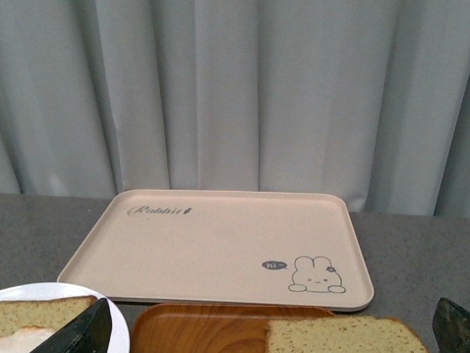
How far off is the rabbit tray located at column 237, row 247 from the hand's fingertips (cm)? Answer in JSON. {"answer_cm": 44.3}
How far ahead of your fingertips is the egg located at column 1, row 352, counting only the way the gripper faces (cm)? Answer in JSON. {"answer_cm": 15.6}
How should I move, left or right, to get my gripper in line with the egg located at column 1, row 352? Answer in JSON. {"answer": "left"}
